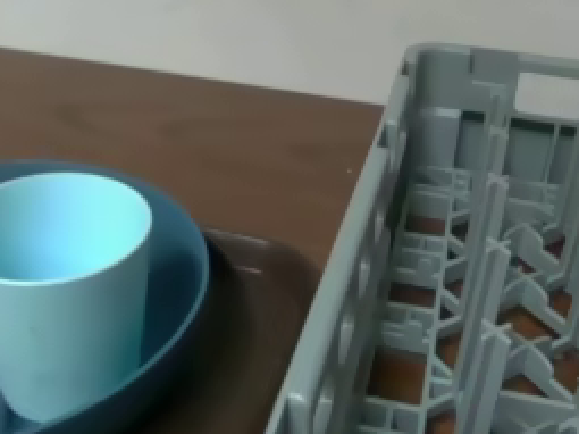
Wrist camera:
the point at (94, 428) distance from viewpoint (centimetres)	27.8
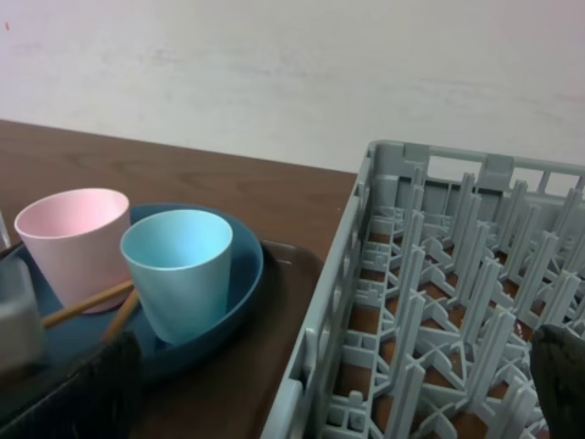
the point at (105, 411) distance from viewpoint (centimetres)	8.7
